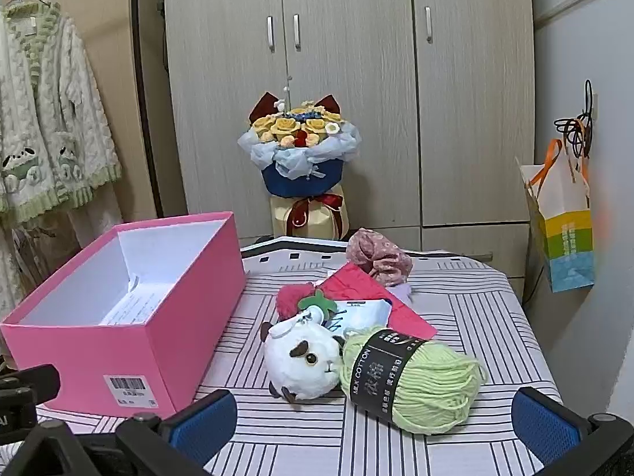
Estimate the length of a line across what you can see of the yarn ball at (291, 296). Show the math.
Real span ≈ 4.1 cm
Opposite edges: (277, 314), (303, 283)
Span in the image = √((303 - 277)² + (314 - 283)²) = 40 px
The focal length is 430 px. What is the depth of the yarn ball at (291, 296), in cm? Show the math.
Distance = focal length × real span / span in the image = 430 × 4.1 / 40 = 44.1 cm
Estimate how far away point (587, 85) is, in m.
0.803
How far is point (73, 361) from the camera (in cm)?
33.4
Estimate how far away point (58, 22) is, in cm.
83.1
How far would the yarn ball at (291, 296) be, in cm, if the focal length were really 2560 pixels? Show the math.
Distance = focal length × real span / span in the image = 2560 × 4.1 / 40 = 262.4 cm
